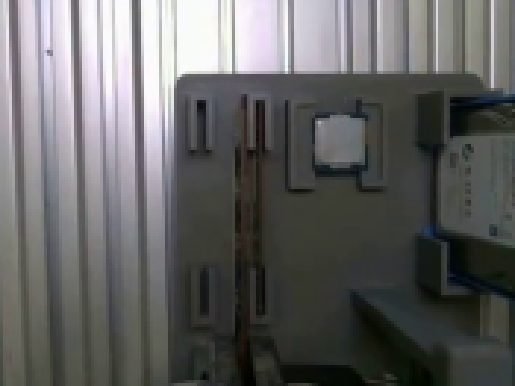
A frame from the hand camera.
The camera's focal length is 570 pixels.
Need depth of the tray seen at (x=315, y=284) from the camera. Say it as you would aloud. Thirty-eight centimetres.
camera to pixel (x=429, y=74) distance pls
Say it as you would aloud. Thirty-nine centimetres.
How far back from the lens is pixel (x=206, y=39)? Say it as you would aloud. Thirty-seven centimetres.
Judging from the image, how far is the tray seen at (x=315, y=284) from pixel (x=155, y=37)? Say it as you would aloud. Nineteen centimetres.
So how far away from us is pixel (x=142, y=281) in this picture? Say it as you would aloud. Thirty-seven centimetres.
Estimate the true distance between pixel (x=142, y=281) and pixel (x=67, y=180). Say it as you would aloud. Eight centimetres.
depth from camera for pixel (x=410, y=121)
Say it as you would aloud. Thirty-eight centimetres.
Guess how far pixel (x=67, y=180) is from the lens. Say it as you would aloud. Thirty-six centimetres.
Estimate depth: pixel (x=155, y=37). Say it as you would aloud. Thirty-six centimetres.
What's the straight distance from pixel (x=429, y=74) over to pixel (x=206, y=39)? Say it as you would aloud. Fifteen centimetres.
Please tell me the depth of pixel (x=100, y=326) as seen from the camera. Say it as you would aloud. Thirty-seven centimetres.
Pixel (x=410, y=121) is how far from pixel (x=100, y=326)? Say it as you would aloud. Twenty-five centimetres.
